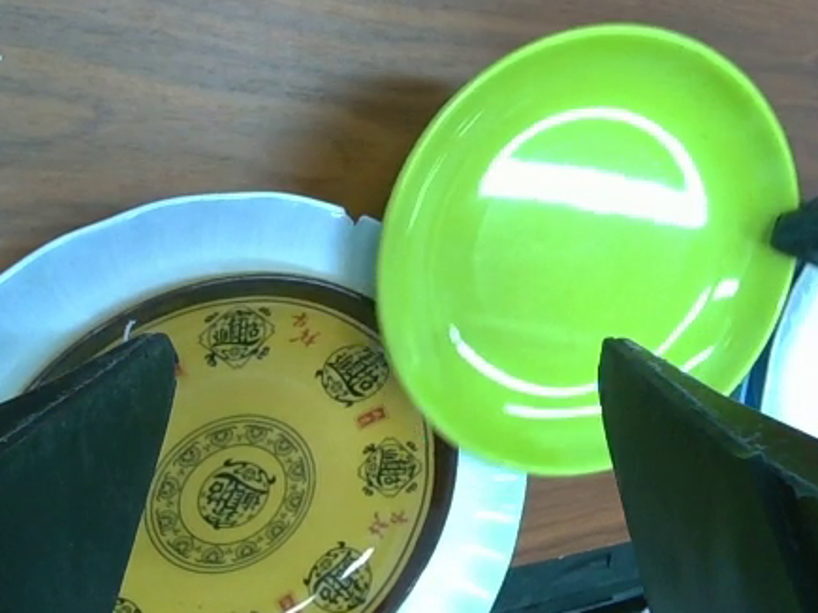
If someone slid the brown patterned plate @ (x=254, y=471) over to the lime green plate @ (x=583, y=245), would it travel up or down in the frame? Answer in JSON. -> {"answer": "up"}
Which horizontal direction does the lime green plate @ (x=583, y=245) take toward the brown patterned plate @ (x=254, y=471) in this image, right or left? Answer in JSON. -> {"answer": "left"}
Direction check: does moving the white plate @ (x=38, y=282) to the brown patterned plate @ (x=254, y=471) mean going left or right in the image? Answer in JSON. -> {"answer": "right"}
